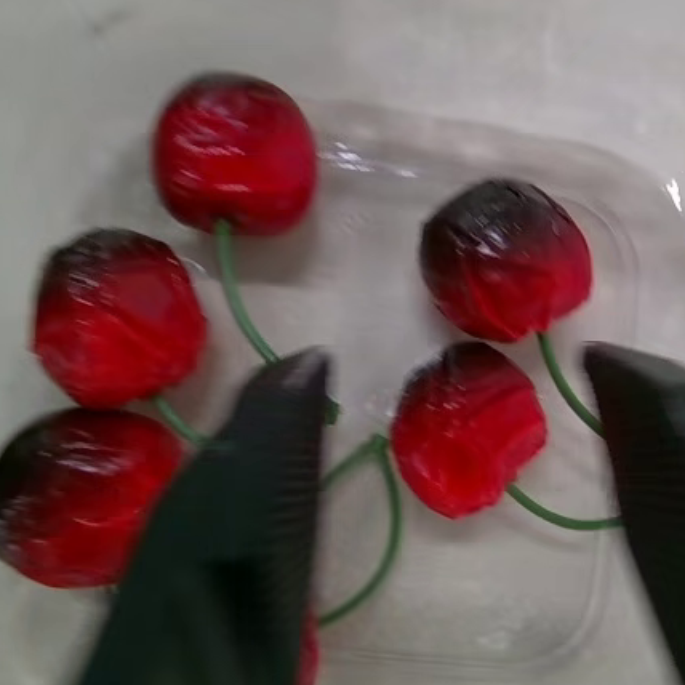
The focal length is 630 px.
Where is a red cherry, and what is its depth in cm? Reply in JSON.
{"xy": [119, 335], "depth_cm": 10.4}
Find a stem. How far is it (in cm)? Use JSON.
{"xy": [570, 524], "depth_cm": 12.8}
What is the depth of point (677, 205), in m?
0.135
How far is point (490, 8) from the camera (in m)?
0.137
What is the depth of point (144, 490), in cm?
10.5
